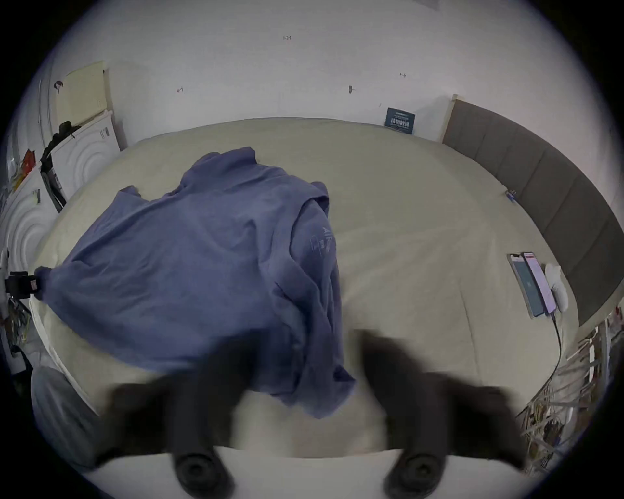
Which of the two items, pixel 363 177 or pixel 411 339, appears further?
pixel 363 177

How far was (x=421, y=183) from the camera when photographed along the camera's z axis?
359 mm

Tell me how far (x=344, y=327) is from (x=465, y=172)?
65.9 cm

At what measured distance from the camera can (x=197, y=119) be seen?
75.6 centimetres

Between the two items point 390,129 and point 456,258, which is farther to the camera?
point 390,129

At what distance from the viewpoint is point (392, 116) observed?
2.639ft

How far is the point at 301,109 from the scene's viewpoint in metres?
0.797

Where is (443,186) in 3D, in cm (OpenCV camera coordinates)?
(32.5, -15.8, 36.5)

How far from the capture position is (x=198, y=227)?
26.4 centimetres

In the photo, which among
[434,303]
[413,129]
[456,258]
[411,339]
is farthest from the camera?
[413,129]

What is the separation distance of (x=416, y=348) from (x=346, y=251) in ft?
0.455

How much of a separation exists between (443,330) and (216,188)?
43.0 centimetres

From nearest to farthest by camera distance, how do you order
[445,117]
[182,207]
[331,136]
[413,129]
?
[182,207] < [331,136] < [445,117] < [413,129]

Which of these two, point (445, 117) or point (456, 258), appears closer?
point (456, 258)

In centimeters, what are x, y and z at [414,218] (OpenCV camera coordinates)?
(17.0, -5.2, 27.4)

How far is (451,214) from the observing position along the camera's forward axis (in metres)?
0.294

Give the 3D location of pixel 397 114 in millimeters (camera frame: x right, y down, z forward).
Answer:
(484, -770, 789)

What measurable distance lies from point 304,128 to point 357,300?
2.138ft

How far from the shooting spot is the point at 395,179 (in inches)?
13.93

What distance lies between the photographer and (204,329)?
0.181 m

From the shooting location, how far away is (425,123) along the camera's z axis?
0.801 metres

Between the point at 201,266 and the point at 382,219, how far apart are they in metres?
0.272

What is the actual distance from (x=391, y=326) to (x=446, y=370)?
0.285 feet
